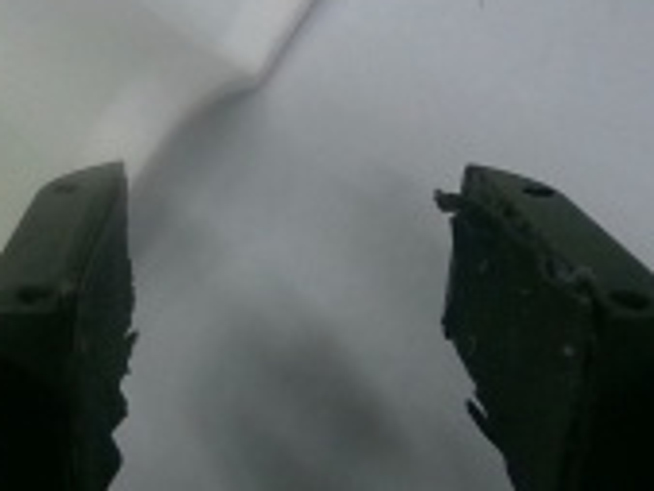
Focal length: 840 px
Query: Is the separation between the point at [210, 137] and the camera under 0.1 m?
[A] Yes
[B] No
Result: [B]
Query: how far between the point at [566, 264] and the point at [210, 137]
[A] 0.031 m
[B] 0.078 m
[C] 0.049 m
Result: [B]
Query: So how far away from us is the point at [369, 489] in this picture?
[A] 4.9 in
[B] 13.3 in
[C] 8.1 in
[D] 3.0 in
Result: [A]
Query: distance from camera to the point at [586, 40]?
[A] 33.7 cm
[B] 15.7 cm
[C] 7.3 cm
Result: [B]
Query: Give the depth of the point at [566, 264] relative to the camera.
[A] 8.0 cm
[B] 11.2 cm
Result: [A]
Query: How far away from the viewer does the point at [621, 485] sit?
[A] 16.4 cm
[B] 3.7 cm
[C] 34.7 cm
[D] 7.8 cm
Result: [D]
